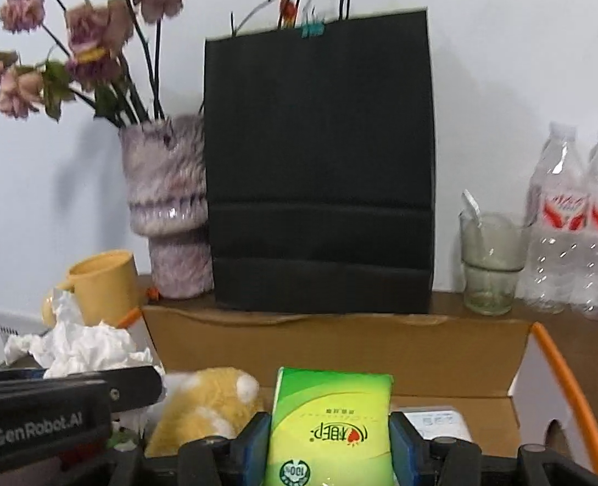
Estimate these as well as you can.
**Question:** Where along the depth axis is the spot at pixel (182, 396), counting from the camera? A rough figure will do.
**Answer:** 24cm

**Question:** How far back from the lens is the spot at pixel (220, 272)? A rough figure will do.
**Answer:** 50cm

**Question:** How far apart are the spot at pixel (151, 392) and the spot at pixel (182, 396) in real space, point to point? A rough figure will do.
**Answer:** 8cm

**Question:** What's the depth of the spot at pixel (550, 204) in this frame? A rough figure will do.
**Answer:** 39cm

